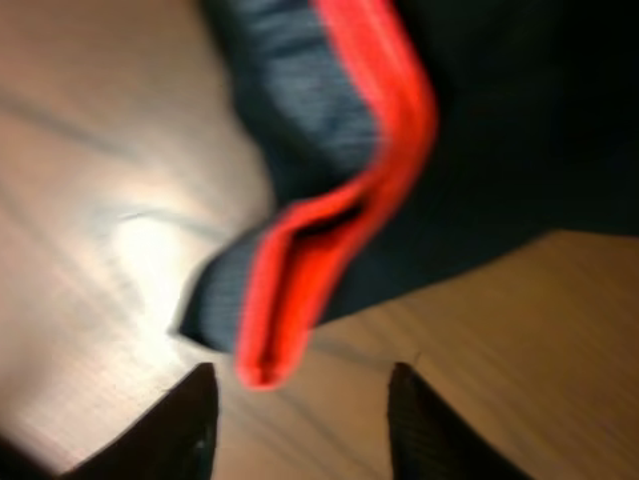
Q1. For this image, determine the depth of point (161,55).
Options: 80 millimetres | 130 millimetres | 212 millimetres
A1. 212 millimetres

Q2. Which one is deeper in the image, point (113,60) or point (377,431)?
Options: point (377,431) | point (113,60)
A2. point (377,431)

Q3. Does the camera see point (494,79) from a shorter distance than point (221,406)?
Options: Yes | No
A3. Yes

